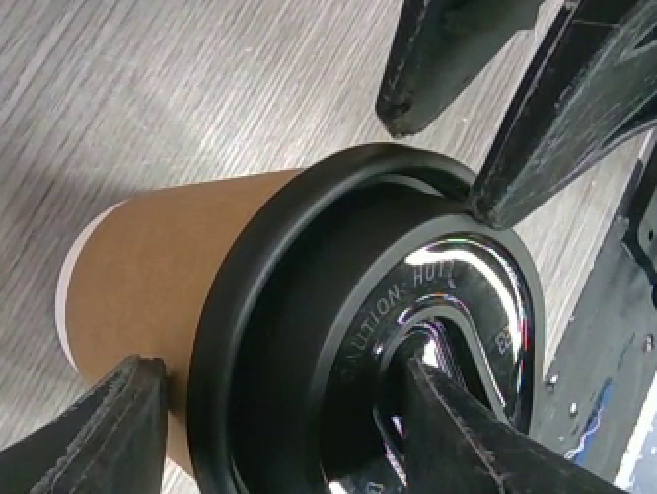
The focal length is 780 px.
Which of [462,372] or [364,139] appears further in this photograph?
[364,139]

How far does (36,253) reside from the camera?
20.1 cm

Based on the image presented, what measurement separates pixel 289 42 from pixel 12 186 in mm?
102

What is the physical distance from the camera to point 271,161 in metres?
0.25

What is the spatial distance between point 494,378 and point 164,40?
5.21 inches

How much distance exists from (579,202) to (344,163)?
0.911 ft

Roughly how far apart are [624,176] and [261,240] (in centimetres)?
33.7

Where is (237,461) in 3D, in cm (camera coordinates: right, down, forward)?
(-1.6, 3.8, 13.4)

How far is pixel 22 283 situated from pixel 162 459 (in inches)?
3.32

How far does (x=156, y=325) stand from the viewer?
0.498ft

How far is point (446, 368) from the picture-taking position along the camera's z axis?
0.505 ft

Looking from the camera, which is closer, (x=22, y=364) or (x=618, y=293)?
(x=22, y=364)

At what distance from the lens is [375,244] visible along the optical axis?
0.13 m

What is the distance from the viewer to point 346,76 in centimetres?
27.2

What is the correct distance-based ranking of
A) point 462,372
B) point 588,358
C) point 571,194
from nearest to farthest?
point 462,372 → point 571,194 → point 588,358

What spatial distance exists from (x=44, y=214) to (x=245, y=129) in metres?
0.07

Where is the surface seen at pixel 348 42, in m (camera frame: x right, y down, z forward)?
(0.007, -0.070, 0.271)

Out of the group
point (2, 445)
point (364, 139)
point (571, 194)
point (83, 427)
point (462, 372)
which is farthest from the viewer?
point (571, 194)

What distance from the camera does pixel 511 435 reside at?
0.336 feet

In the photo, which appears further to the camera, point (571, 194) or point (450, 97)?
point (571, 194)

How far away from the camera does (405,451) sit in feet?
0.45

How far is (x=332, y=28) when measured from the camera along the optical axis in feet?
0.87

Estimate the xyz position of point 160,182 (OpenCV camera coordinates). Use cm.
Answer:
(-4.9, -1.9, 22.5)
